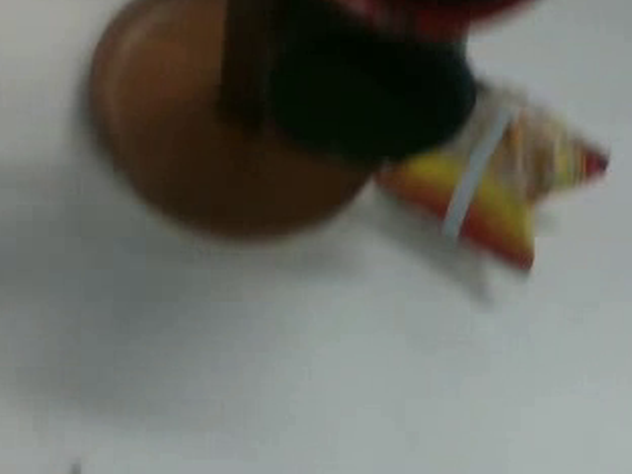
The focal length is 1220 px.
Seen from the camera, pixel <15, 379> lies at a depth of 55 centimetres.
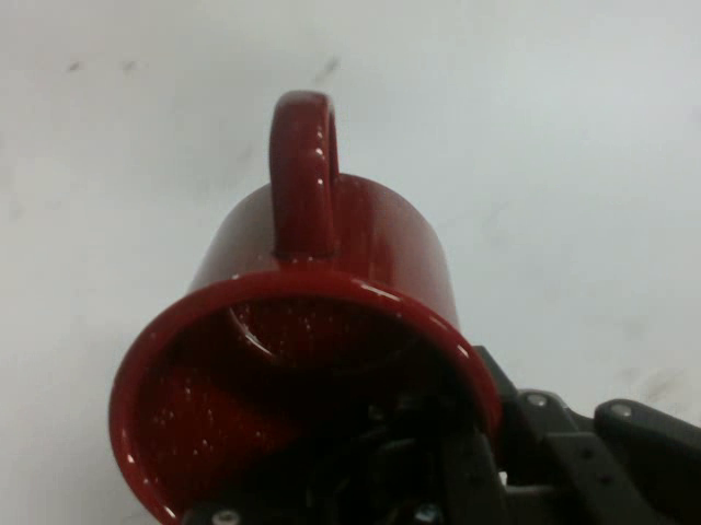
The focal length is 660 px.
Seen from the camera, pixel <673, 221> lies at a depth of 44 centimetres.
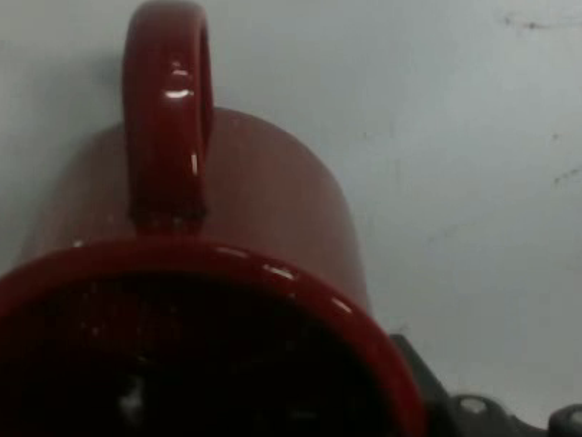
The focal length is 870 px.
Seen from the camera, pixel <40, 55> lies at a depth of 24 centimetres.
